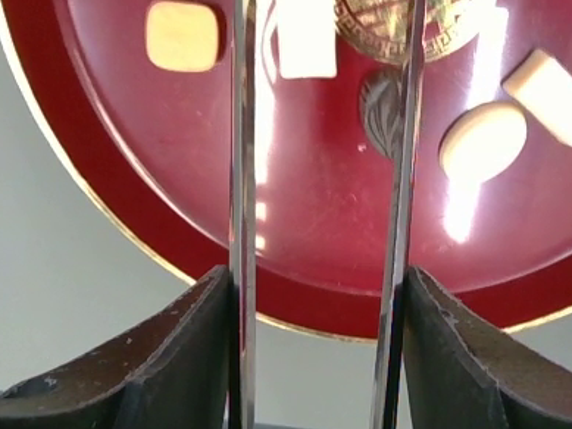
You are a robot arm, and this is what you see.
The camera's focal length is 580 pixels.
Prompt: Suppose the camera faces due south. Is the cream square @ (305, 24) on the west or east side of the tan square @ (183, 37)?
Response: West.

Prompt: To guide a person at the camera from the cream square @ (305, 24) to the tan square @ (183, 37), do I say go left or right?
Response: Left.

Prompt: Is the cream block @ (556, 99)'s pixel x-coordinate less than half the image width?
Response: No.

